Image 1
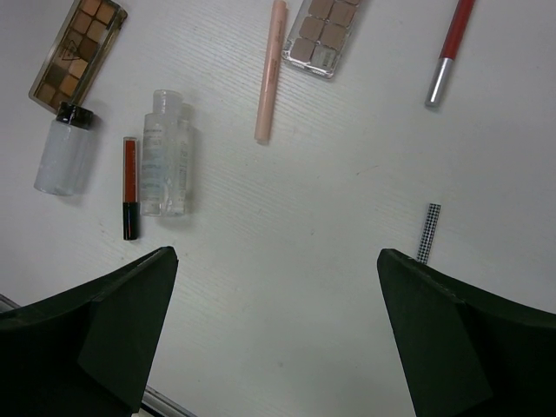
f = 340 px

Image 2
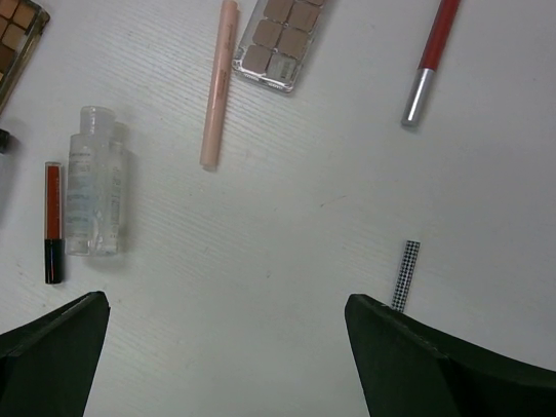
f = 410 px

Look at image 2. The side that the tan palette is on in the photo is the left.
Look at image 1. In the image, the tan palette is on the left.
